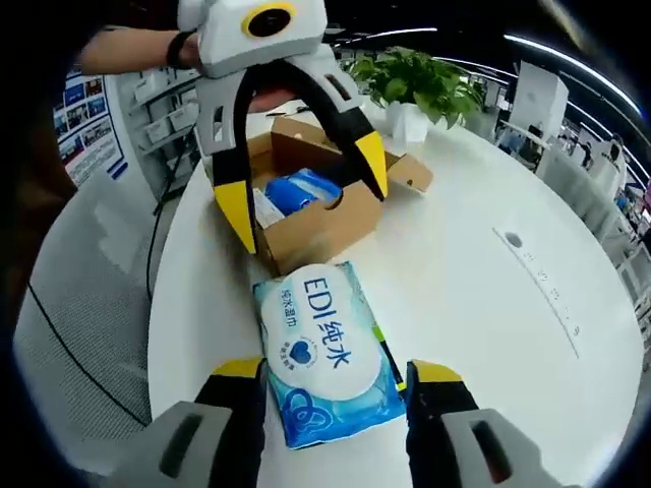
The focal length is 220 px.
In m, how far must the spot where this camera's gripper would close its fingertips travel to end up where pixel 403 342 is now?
0.093

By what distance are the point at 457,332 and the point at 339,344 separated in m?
0.147

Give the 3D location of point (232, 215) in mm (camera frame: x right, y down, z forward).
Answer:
(-62, -28, 115)

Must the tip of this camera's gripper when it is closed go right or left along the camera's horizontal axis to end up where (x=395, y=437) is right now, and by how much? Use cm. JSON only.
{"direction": "right", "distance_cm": 4.1}

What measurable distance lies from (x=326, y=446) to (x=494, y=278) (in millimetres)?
290

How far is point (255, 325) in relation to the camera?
0.212m

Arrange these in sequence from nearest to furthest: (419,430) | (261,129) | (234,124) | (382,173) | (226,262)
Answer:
(419,430) → (234,124) → (382,173) → (226,262) → (261,129)

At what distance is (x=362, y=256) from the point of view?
0.886 feet

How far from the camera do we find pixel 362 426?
118mm

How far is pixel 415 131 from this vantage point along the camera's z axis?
0.525 metres

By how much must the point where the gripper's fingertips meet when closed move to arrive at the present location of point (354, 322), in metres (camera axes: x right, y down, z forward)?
(0.001, -0.013, 0.019)

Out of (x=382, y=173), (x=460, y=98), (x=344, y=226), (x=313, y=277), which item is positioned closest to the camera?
(x=382, y=173)

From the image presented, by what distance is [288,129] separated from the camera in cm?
39.6

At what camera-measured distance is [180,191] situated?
1.941 meters

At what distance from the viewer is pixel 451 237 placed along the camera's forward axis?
0.291 m

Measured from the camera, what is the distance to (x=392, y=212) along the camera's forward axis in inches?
12.80

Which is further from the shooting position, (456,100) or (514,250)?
(456,100)

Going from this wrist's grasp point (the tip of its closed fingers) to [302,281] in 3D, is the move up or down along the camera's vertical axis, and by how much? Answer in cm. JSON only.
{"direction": "up", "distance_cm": 4.0}

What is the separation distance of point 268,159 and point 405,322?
0.406m

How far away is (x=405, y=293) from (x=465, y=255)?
0.394 ft

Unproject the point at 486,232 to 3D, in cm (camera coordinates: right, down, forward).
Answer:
(25.8, -5.2, 30.0)

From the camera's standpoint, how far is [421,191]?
1.205 feet

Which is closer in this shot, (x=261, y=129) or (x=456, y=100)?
(x=456, y=100)

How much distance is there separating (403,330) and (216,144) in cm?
22.7

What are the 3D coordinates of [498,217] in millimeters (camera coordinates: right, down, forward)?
(322, -90, 329)

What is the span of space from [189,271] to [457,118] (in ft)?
2.437

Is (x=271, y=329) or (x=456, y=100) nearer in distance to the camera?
(x=271, y=329)
